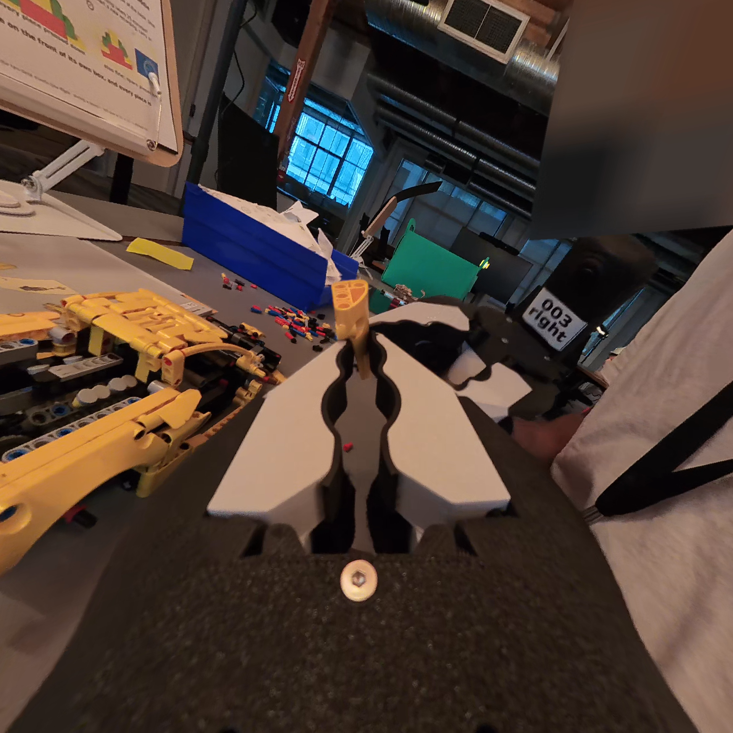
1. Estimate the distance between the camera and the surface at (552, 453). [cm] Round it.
34cm.
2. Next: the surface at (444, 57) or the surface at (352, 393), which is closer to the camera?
The surface at (352, 393).
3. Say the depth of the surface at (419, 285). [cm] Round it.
144cm.
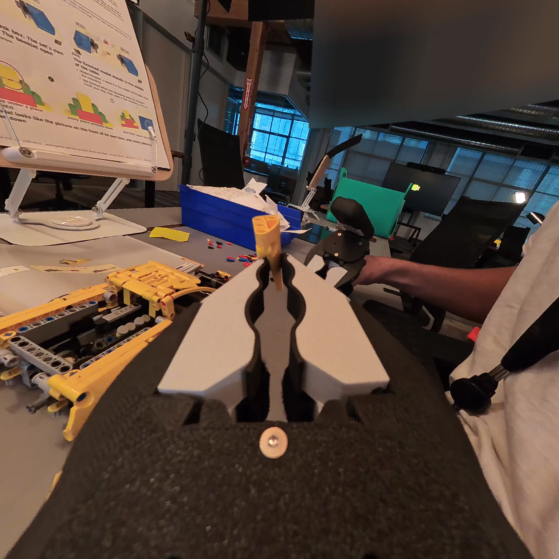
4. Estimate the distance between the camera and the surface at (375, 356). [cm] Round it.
7cm.
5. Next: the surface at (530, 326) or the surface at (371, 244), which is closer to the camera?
The surface at (530, 326).
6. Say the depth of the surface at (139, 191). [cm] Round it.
395cm.
